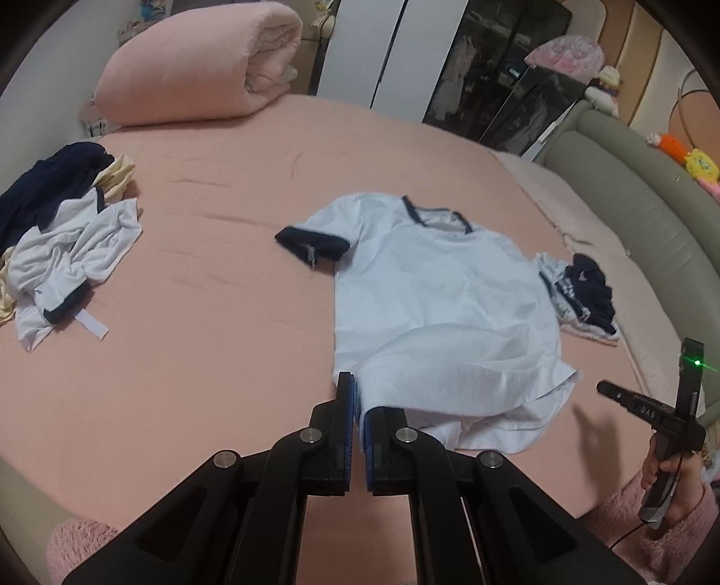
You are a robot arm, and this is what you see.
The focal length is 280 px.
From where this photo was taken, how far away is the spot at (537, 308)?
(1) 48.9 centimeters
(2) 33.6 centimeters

(2)

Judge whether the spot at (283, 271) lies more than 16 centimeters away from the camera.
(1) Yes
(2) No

(1)

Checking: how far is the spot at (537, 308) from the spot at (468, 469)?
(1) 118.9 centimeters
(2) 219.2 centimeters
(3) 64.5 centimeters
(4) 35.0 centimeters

(4)

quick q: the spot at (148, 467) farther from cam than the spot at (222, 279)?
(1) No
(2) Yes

(1)

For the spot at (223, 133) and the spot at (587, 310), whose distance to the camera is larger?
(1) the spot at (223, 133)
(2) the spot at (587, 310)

(1)

